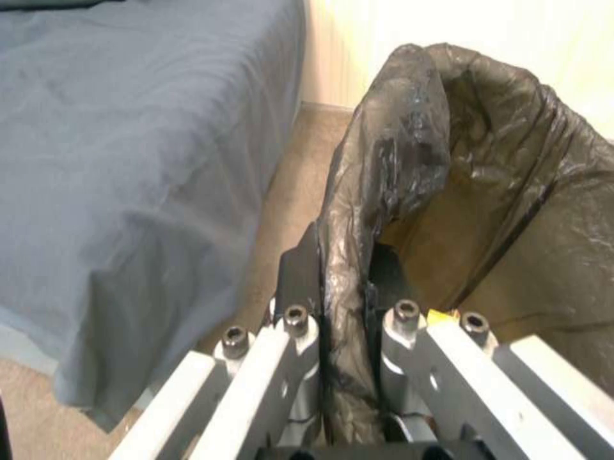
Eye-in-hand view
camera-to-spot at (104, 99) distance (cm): 37.6
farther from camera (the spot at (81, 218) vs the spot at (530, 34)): spot at (530, 34)
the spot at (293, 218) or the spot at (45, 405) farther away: spot at (293, 218)
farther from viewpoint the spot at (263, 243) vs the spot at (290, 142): spot at (290, 142)
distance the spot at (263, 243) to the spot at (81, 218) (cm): 41.0
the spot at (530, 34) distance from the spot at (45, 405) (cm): 110.6
